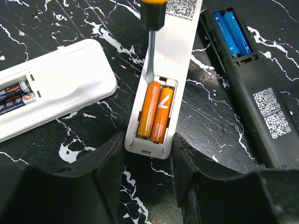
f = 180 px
- Does the camera see the screwdriver at column 150, row 51 from a shorter distance than the black remote at column 262, row 93? True or false?
= true
- Does the camera see pixel column 103, row 147 from a shorter distance than pixel column 12, row 101? True or false?
= true
- Does the camera see pixel column 209, row 120 from a shorter distance than pixel column 69, row 76? True or false?
= false
- Does the camera see the white remote at column 177, row 51 from a shorter distance than pixel column 185, row 154? True or false?
= false
- Range to pixel column 88, row 128 (centimetres)? Round it. Just the number.
= 15
- What's the camera depth reading for pixel column 45, row 77 (centimetres)? Round it. Just the number.
= 13
